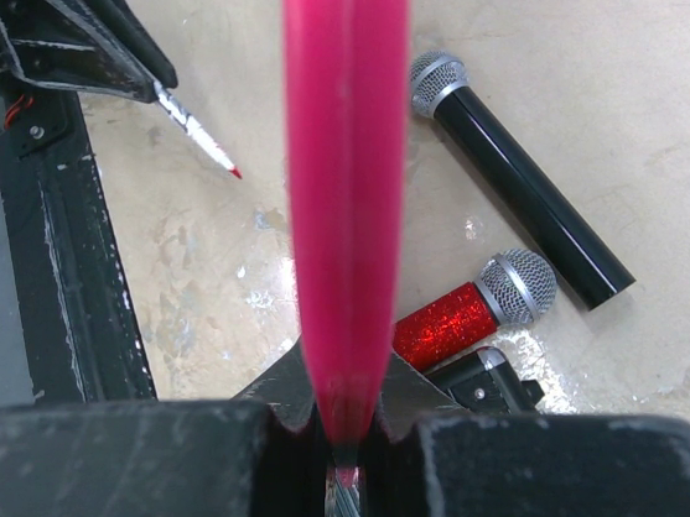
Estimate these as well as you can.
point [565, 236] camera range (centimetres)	32
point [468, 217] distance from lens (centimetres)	38
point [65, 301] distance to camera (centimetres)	46
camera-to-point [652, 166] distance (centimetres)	35
